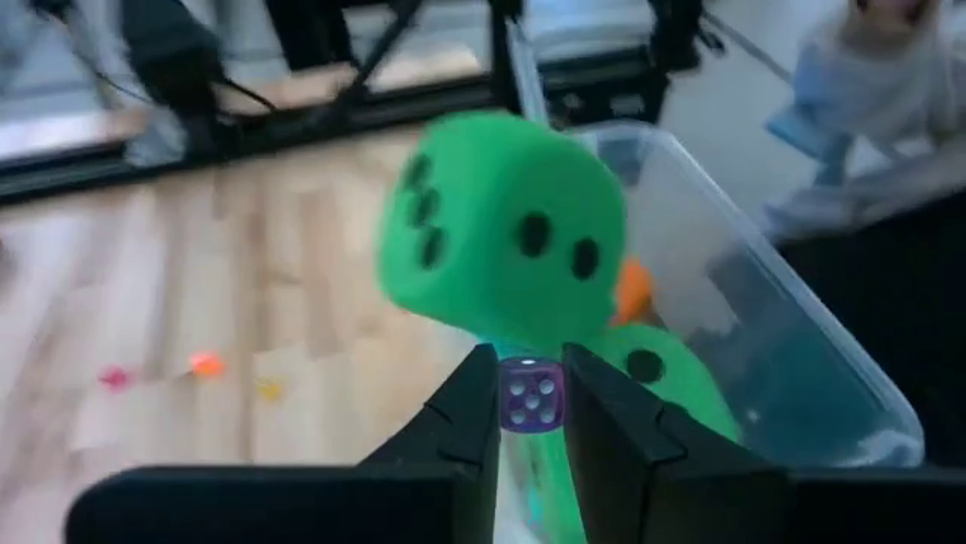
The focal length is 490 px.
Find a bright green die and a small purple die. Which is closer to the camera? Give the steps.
Bright green die: pixel (501, 247), depth ≈ 16.3 cm
Small purple die: pixel (532, 375), depth ≈ 10.4 cm
Compare the depths: 10.4 < 16.3
Closer to the camera: small purple die
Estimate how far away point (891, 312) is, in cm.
63.7
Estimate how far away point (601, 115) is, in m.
0.679
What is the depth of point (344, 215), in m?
0.513
